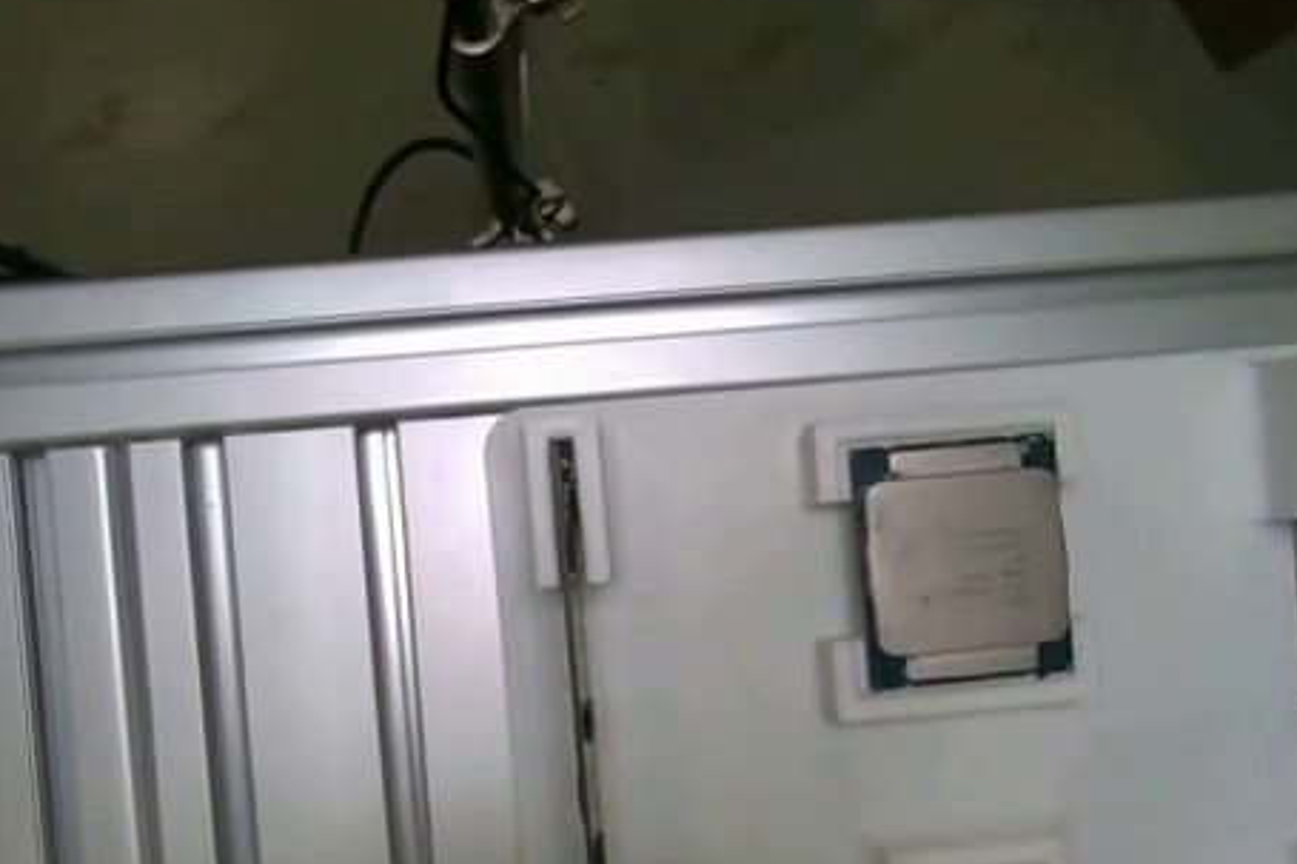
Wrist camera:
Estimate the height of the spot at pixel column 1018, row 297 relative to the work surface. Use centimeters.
0.0cm.
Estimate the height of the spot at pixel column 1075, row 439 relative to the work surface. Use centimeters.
1.8cm.
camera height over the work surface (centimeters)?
25.7cm.
